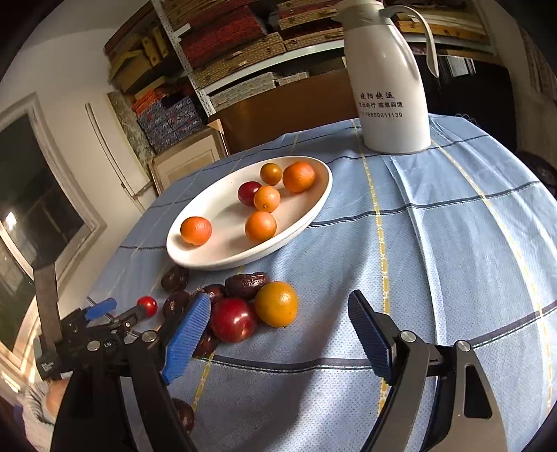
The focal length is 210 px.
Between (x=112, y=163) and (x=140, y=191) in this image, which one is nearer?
(x=112, y=163)

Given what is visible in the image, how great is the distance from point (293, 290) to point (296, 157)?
0.256 metres

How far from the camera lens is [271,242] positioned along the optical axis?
0.200m

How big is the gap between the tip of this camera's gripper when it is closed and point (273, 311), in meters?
0.035

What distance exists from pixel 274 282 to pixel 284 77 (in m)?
1.211

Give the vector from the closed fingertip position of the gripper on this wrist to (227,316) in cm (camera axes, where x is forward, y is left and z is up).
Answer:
(2.9, 4.3, -2.7)

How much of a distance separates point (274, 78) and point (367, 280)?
1.196 meters

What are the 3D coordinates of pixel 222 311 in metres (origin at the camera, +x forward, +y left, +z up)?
(0.162, 0.046, -0.060)

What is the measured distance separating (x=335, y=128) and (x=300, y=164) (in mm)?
298

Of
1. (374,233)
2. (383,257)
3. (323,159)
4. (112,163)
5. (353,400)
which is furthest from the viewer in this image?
(112,163)

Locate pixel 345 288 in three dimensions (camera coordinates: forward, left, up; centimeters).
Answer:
(17.7, -5.7, -4.5)

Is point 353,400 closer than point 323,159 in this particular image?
Yes

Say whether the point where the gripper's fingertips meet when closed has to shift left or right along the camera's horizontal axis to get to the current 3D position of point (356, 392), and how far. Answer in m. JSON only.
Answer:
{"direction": "right", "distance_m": 0.051}

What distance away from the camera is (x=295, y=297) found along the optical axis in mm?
167

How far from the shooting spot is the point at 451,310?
4.76 inches

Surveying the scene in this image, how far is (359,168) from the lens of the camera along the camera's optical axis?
0.319 meters

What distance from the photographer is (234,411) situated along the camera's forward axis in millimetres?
124

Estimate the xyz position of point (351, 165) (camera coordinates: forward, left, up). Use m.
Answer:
(0.334, -0.119, 0.121)

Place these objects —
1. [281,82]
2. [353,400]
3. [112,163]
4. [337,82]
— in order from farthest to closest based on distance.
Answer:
[112,163]
[281,82]
[337,82]
[353,400]

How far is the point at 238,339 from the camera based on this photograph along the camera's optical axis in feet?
0.522

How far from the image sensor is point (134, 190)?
1234 mm

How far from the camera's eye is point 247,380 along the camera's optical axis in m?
0.144

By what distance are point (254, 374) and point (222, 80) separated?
129.8 centimetres

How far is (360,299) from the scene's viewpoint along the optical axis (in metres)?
0.098

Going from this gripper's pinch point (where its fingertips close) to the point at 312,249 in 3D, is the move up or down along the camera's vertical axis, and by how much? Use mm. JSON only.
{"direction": "up", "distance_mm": 23}

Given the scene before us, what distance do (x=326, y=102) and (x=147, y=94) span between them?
124.9 cm

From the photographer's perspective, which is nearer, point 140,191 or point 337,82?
point 337,82
